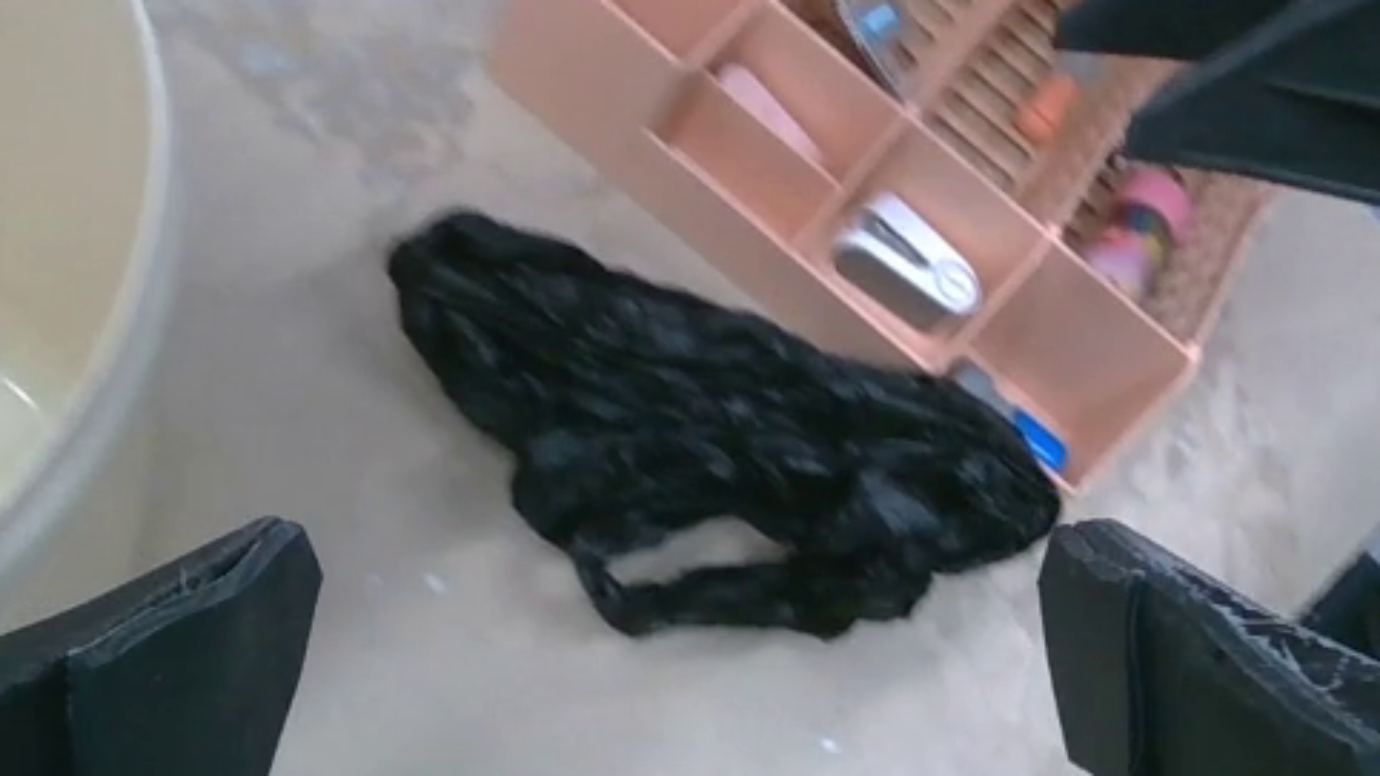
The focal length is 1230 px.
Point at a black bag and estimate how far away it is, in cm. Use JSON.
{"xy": [674, 416], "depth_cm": 44.8}
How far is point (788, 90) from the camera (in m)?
0.537
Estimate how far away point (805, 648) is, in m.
0.495
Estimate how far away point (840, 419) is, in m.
0.456
